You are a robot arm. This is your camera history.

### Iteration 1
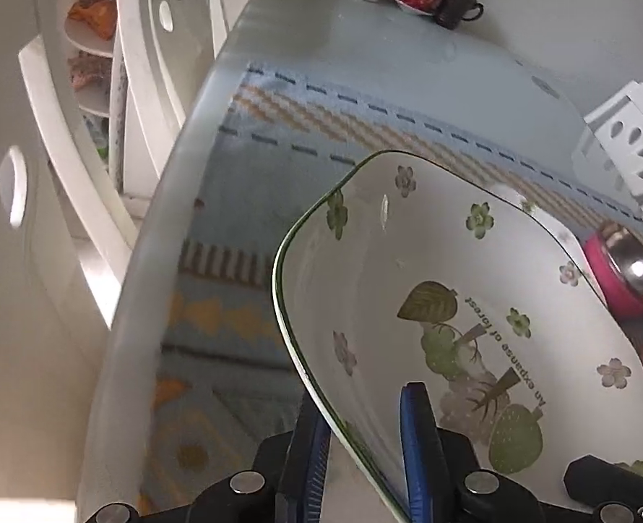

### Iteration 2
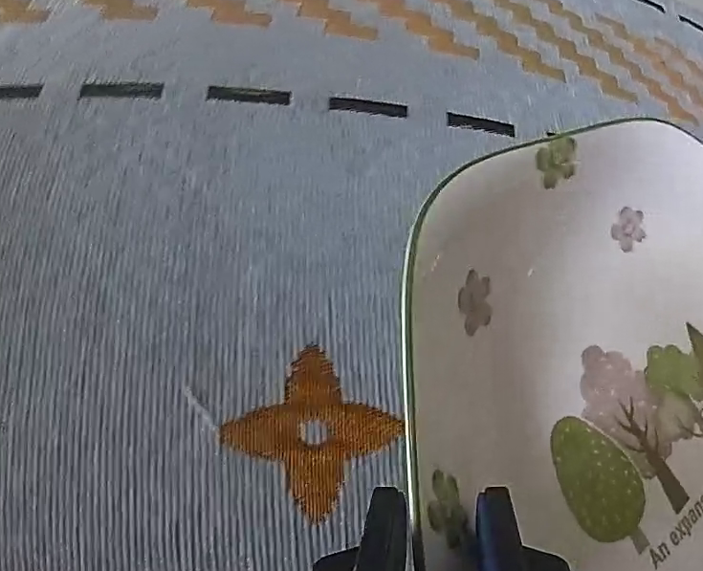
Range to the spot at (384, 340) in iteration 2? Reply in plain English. The spot at (384, 340) in iteration 2 lies at roughly 156mm from the camera.
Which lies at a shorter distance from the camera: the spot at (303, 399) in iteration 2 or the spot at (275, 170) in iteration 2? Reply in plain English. Between the spot at (303, 399) in iteration 2 and the spot at (275, 170) in iteration 2, the one closer to the camera is the spot at (303, 399) in iteration 2.
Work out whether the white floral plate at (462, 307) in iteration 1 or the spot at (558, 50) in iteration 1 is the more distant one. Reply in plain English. Between the white floral plate at (462, 307) in iteration 1 and the spot at (558, 50) in iteration 1, the greater distance from the camera belongs to the spot at (558, 50) in iteration 1.
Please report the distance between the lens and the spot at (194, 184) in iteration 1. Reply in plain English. In camera coordinates, the spot at (194, 184) in iteration 1 has a depth of 351mm.
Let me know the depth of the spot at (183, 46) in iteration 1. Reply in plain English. Relative to the camera, the spot at (183, 46) in iteration 1 sits at a depth of 556mm.
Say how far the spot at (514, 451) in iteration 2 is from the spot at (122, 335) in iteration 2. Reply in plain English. The spot at (122, 335) in iteration 2 lies at a distance from the spot at (514, 451) in iteration 2 of about 102mm.
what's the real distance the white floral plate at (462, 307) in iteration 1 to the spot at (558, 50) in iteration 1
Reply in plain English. The estimated distance from the spot at (558, 50) in iteration 1 to the white floral plate at (462, 307) in iteration 1 is 1150mm.
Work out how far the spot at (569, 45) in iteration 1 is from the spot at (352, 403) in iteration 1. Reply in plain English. Straight-line distance, the spot at (569, 45) in iteration 1 to the spot at (352, 403) in iteration 1: 1245mm.
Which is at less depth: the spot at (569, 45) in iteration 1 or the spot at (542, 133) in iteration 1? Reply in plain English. From the camera's viewpoint, the closer of the spot at (569, 45) in iteration 1 and the spot at (542, 133) in iteration 1 is the spot at (542, 133) in iteration 1.
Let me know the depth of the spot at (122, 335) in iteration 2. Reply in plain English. The camera sees the spot at (122, 335) in iteration 2 at a depth of 138mm.
